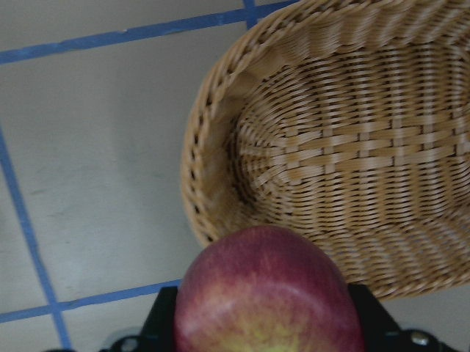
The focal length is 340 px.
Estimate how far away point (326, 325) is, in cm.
11.7
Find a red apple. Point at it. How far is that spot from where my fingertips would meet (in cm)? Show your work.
Where the fingertips would meet: at (261, 299), depth ≈ 16.0 cm
Red apple: at (261, 291), depth ≈ 11.8 cm
Ahead = object depth - fingertip depth = 11.8 - 16.0 = -4.2 cm
Right of the fingertips ≈ -0.3 cm
Down from the fingertips ≈ -1.8 cm
Total distance = sqrt(ahead^2 + right^2 + down^2) = sqrt((-4.2)^2 + (-0.3)^2 + (-1.8)^2) = 4.6 cm
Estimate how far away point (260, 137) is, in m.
0.308
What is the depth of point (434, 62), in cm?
30.9
